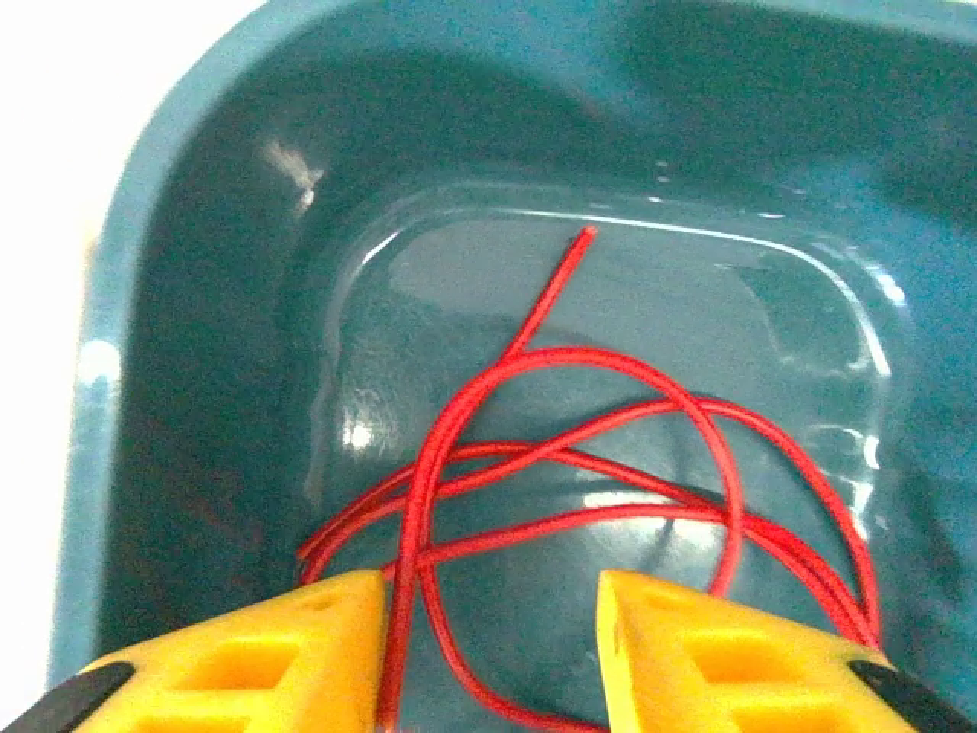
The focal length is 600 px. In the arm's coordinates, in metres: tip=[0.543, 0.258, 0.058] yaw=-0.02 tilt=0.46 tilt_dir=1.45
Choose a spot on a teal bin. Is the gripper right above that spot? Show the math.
Teal bin: pixel (351, 199)
Going straight down, the gripper lands at: (482, 538)
Offset right in the image ≈ -0.026 m
Offset up in the image ≈ 0.068 m
Image right, in the arm's axes = (cos(yaw), sin(yaw)) = (cos(-0.02), sin(-0.02)) = (1.000, -0.020)
Image up, in the arm's axes = (-sin(yaw), cos(yaw)) = (0.020, 1.000)
Move = offset right · image right + offset up · image up = -0.026 · (1.000, -0.020) + 0.068 · (0.020, 1.000) = (-0.025, 0.069) m
Target = tip + move = (0.543, 0.258) + (-0.025, 0.069) = (0.518, 0.327) m
Distance to move = √((-0.025)² + 0.069²) = 0.073 m
Lined up (within 0.02 m)? 0.073 ≥ 0.02, so no
